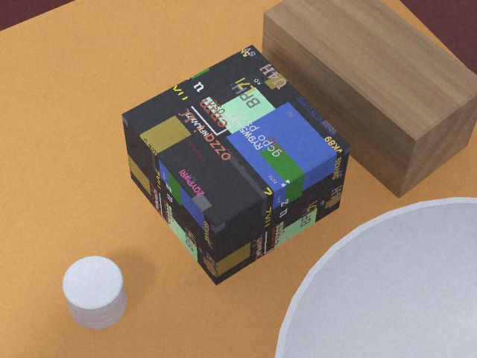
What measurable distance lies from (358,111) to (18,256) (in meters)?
0.182

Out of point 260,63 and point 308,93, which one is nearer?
point 260,63

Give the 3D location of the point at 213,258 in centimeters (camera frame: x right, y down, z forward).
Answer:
(-1.1, 3.7, 42.0)

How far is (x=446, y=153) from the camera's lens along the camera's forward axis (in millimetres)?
472

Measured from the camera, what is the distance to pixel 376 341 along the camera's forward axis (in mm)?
414

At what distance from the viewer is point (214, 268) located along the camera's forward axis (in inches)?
16.84

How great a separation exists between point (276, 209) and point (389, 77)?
0.089 meters

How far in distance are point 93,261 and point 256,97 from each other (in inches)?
4.28

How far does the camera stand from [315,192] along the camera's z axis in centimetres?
43.4

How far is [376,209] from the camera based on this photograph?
0.466m

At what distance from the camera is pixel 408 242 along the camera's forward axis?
416 mm

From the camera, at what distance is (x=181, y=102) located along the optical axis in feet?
1.421

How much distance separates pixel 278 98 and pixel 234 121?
26mm

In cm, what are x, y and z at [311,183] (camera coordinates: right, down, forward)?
(3.4, 0.2, 42.3)

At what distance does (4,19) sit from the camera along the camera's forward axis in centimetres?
173.9

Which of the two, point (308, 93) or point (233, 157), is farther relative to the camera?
point (308, 93)

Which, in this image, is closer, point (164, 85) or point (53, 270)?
point (53, 270)
